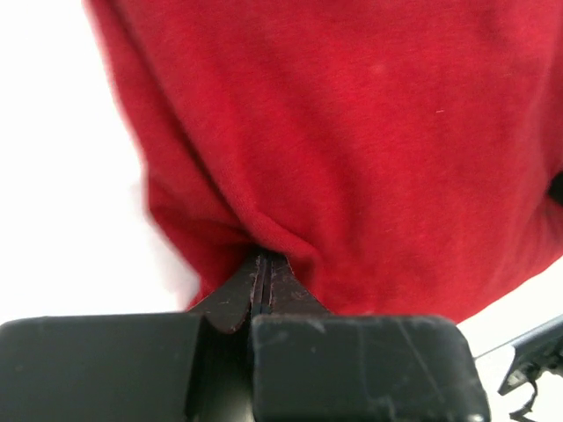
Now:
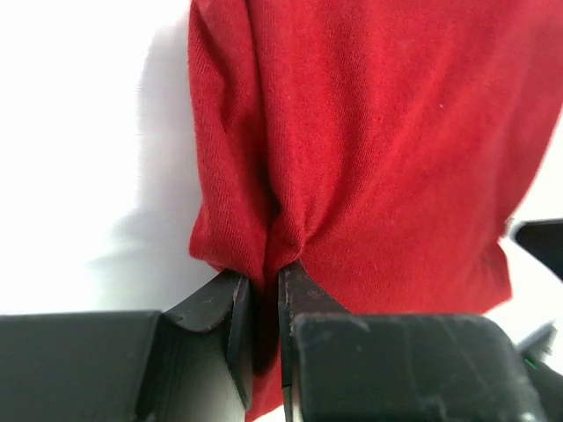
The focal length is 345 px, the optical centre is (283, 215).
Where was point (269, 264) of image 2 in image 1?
moved
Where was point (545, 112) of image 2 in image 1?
out of view
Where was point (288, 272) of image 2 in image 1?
on the gripper
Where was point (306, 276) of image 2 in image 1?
on the gripper
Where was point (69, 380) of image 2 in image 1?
on the gripper
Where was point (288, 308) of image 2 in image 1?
on the gripper
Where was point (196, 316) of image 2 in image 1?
on the gripper
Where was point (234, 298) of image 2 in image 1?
on the gripper
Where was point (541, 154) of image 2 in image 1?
out of view
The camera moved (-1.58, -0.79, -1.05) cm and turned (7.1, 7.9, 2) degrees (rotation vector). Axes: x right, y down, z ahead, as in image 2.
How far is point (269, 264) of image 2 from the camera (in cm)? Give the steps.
Same point in image 1: it moved, so can't triangulate
Depth: about 12.5 cm
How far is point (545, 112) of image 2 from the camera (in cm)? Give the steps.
Same point in image 1: out of view, so can't triangulate
Depth: about 23.9 cm
